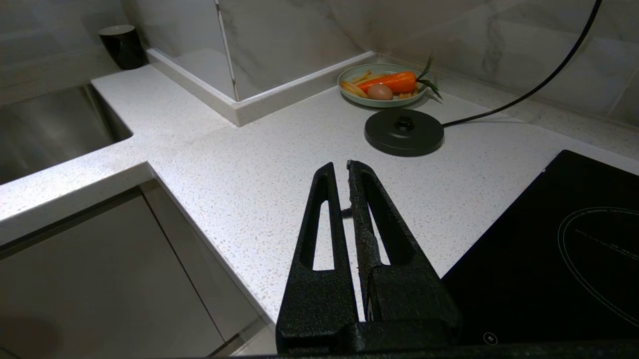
(1) The cooktop at <542, 282> doesn't move. Which way, right or left, does the small black cup at <121, 40> need to travel in the image to reach it?
Solution: right
(2) Is the small black cup at <121, 40> wider than 20 centimetres in width? Reply YES or NO.
Solution: NO
(3) If someone slid the cooktop at <542, 282> over to the small black cup at <121, 40>, would it travel up or down in the frame?
Solution: up
(4) Moving the small black cup at <121, 40> so it sits at the cooktop at <542, 282>: farther from the camera, or closer to the camera?
Solution: closer
